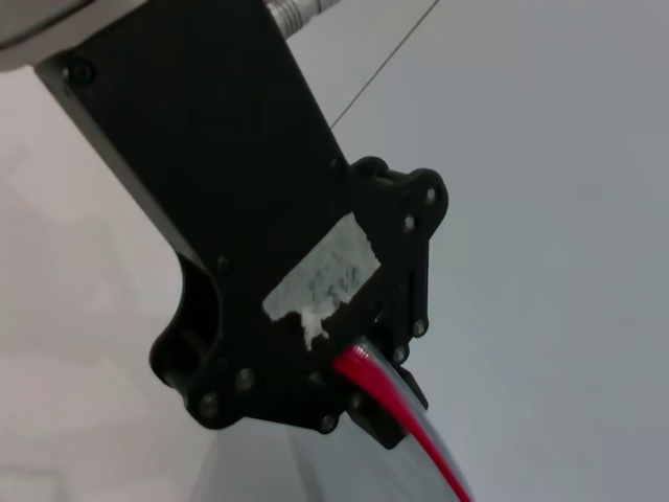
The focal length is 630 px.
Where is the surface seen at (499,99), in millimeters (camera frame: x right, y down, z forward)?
(98, -95, 395)

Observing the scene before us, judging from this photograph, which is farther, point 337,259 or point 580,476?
point 580,476

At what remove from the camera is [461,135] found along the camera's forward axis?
414mm

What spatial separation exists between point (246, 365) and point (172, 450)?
18.6cm

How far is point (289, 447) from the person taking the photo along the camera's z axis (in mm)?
330

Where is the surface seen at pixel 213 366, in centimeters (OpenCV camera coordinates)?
(-2.5, 2.3, 12.5)

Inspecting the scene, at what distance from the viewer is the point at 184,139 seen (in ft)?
0.358

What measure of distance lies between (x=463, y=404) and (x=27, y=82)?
1.052ft

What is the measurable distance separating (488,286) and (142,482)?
228 millimetres

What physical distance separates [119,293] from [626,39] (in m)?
0.295

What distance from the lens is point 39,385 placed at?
270mm

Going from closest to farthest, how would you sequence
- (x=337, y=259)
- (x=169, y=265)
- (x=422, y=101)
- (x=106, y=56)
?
(x=106, y=56)
(x=337, y=259)
(x=169, y=265)
(x=422, y=101)

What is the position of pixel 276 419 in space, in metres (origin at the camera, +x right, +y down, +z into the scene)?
(-0.014, 0.037, 0.139)

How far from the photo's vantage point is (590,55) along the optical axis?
353 mm

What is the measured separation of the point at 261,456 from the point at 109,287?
4.47 inches

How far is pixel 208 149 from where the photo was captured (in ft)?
0.367

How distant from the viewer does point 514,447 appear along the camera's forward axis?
380 mm

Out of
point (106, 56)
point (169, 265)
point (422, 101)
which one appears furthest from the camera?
point (422, 101)

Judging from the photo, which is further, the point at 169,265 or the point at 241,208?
the point at 169,265

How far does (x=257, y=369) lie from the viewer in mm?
131

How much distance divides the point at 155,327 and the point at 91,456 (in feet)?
0.230

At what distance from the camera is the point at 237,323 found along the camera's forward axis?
0.125m

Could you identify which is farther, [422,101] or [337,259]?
[422,101]
